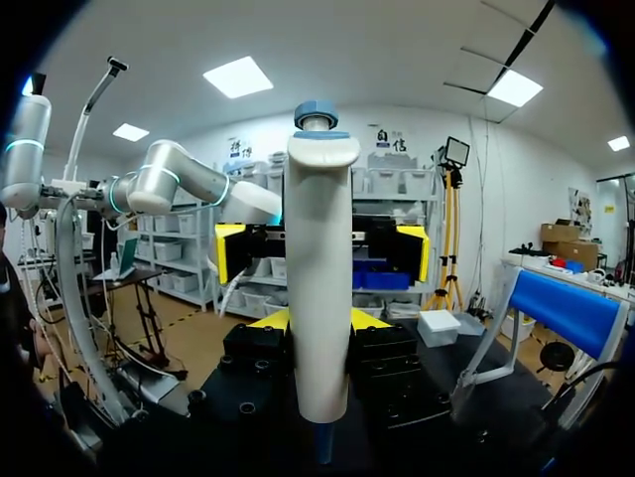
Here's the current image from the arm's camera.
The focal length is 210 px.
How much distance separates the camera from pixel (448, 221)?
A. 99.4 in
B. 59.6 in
B

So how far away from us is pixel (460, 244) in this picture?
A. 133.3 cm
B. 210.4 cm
B

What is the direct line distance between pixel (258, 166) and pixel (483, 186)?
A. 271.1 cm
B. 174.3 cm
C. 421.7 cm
A

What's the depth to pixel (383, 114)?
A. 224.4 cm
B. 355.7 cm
A

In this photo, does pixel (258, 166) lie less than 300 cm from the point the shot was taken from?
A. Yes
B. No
A

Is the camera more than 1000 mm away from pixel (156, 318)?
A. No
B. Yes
B

